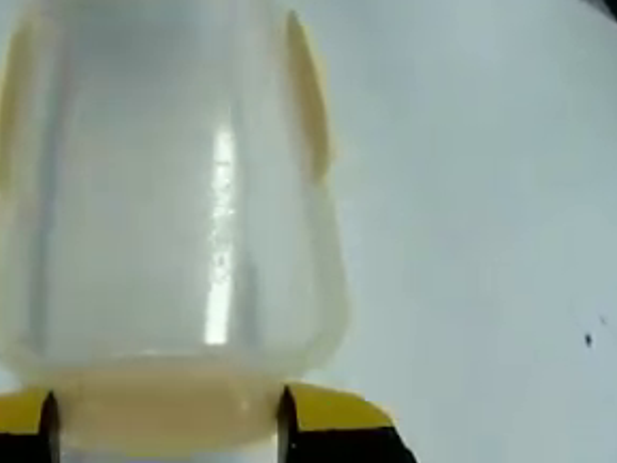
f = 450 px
Less than 11 cm between the lens and pixel x=242, y=346? No.
Less than 20 cm between the lens and pixel x=464, y=372? No.
Less than 13 cm between the lens and pixel x=165, y=199? No.
Less than 20 cm between the lens and pixel x=500, y=43? No.
